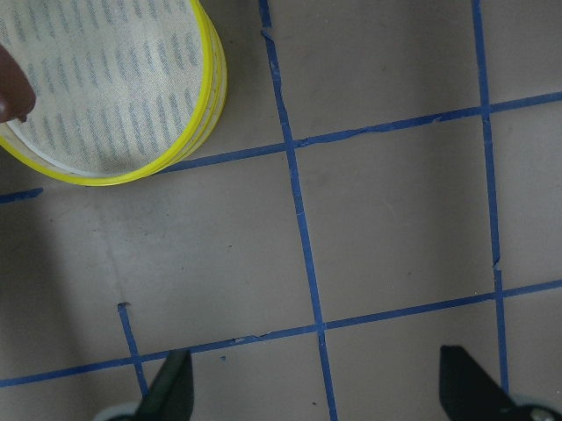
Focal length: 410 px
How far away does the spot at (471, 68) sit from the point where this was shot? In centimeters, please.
47.4 centimeters
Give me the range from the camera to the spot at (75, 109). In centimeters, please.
39.1 centimeters
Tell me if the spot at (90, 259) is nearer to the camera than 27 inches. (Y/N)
Y
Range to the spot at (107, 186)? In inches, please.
19.4 inches
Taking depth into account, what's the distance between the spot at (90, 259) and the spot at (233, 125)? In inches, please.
9.6 inches
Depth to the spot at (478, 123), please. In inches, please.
19.2 inches
